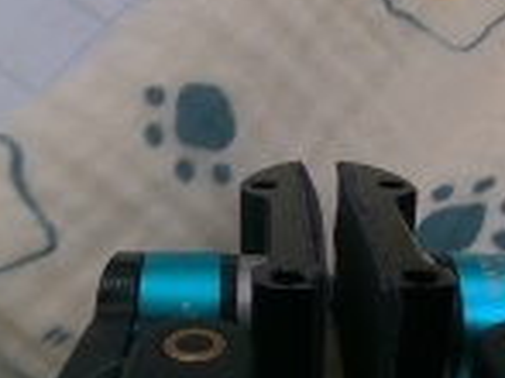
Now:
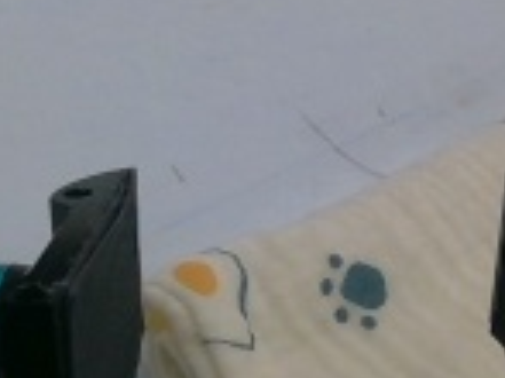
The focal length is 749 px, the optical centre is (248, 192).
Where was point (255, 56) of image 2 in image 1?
out of view
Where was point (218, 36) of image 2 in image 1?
out of view
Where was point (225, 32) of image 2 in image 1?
out of view
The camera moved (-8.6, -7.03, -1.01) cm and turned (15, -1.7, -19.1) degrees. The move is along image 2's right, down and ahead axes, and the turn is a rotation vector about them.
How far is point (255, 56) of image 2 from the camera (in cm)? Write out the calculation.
Match in image 1: out of view, so can't triangulate
Depth ≈ 21.9 cm
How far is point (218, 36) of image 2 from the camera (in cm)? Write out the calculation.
Match in image 1: out of view, so can't triangulate
Depth ≈ 22.1 cm
